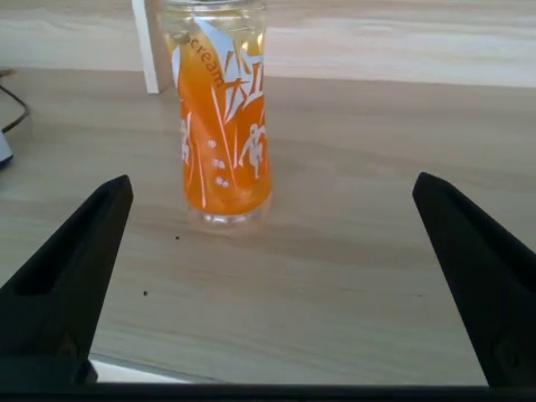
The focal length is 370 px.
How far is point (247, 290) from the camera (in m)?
0.24
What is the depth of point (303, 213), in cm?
30.6
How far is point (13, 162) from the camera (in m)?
0.39
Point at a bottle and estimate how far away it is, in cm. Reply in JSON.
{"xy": [213, 28], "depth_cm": 19.6}
